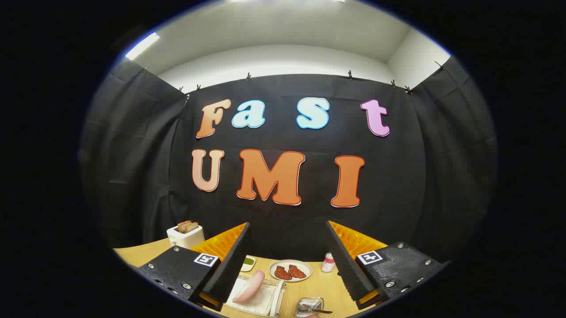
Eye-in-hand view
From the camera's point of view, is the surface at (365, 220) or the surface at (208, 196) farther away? The surface at (208, 196).
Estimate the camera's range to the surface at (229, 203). 744 millimetres.
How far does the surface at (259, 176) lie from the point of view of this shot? 726 millimetres.
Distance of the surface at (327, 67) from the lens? 796 millimetres.
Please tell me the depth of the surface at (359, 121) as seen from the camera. 668 millimetres.
